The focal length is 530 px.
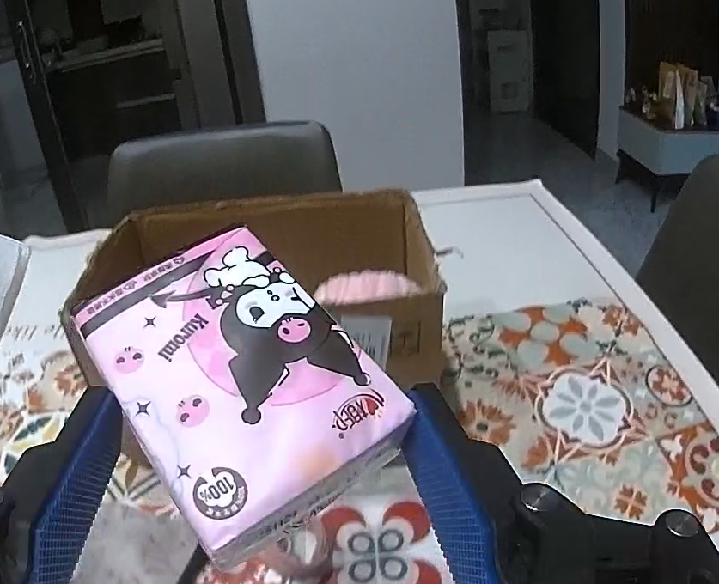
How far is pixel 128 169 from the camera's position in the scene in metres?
0.749

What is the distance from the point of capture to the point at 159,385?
0.335 feet

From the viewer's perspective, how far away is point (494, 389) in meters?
0.428

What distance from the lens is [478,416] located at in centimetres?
40.6

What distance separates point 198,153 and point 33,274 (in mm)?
306

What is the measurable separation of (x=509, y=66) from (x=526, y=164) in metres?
1.001

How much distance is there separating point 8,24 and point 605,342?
177.7cm

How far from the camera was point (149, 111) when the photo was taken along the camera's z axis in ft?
10.229

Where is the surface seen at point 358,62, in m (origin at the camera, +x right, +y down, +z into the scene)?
(0.015, -0.639, 1.392)

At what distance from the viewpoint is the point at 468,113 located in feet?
11.177

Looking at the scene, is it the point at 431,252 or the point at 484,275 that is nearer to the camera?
the point at 431,252

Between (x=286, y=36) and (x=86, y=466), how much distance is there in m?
1.452

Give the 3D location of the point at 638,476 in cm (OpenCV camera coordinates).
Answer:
(21.1, 13.6, 33.7)

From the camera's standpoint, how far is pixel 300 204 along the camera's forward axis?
1.327ft

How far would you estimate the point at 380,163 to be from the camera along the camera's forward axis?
157.1 cm

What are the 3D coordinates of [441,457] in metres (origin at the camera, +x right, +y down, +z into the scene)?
(0.016, 0.031, 0.096)

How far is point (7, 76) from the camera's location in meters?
1.372

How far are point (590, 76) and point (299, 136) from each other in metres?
2.506

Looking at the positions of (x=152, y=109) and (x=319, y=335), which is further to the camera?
(x=152, y=109)

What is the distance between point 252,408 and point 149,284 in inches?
1.59

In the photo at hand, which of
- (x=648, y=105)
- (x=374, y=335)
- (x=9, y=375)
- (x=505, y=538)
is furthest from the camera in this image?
(x=648, y=105)

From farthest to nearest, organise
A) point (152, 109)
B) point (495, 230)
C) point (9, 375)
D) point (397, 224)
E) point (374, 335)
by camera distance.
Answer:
1. point (152, 109)
2. point (495, 230)
3. point (9, 375)
4. point (397, 224)
5. point (374, 335)

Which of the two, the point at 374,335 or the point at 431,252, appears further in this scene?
the point at 431,252
